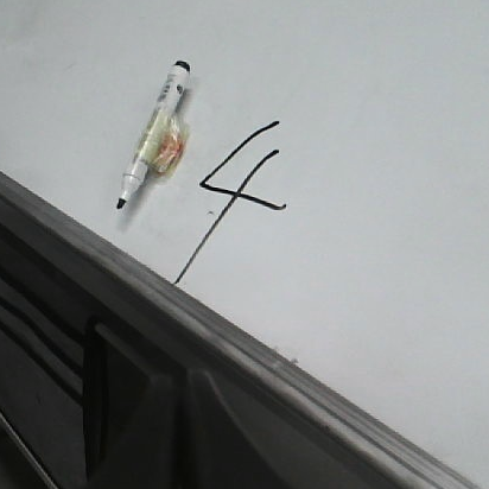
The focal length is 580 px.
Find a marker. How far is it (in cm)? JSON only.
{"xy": [172, 89], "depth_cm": 44.0}
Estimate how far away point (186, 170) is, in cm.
42.6
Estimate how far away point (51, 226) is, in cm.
47.3
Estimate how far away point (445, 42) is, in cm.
35.6
